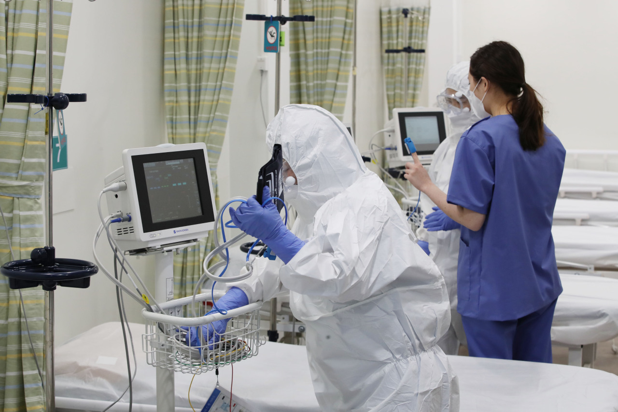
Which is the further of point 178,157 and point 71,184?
point 71,184

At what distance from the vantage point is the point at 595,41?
254 inches

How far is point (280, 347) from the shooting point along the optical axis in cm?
240

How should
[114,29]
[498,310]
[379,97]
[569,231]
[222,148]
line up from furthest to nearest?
[379,97] > [569,231] > [222,148] > [114,29] > [498,310]

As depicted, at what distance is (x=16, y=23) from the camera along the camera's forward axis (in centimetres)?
180

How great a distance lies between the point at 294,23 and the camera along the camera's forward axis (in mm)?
3664

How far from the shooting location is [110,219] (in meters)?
1.58

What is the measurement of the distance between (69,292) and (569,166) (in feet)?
19.7

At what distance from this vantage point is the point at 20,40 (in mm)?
1783

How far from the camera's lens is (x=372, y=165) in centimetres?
542

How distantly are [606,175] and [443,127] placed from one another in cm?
275

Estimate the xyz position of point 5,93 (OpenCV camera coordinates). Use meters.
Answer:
(-0.96, -0.36, 1.82)

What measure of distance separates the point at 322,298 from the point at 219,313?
28 cm

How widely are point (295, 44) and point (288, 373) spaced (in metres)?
2.26

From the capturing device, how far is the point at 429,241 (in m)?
2.84

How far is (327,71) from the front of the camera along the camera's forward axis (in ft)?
11.7

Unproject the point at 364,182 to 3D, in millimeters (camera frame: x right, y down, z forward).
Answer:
(149, -64, 1544)

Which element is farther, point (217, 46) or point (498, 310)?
point (217, 46)

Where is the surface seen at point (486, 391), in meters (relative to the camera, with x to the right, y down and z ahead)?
(0.63, 0.66, 2.04)

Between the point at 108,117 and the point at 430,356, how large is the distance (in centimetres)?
186

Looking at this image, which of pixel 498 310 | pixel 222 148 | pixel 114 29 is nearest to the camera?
pixel 498 310

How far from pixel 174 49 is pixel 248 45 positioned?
2.54ft

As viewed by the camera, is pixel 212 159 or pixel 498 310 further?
pixel 212 159
